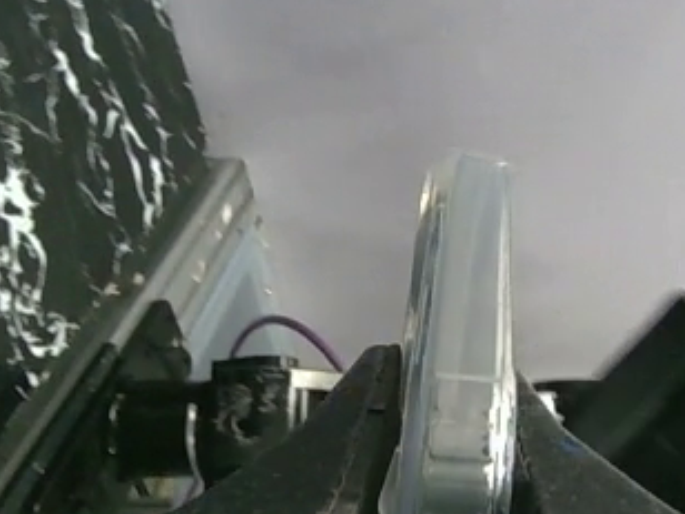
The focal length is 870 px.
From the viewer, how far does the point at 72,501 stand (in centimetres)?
52.6

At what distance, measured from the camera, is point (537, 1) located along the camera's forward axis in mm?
631

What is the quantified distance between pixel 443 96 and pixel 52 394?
371mm

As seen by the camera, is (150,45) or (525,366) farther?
(525,366)

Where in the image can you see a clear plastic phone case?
(457, 370)

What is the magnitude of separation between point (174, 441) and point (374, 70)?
33.0cm

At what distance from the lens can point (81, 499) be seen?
53.2 cm

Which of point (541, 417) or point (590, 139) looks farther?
point (590, 139)

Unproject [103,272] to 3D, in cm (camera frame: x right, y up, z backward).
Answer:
(-15.1, -1.0, -58.0)

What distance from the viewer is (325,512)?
8.1 cm

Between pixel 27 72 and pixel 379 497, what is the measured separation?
0.477 metres

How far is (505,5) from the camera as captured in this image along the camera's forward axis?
2.099ft

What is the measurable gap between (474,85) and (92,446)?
0.385 m

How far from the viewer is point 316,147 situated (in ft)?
2.511

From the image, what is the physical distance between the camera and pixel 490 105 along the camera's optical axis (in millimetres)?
696

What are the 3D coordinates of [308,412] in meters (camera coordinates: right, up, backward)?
(-0.020, -0.093, -0.525)

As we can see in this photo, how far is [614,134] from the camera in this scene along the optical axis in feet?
2.247

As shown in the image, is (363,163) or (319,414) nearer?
(319,414)
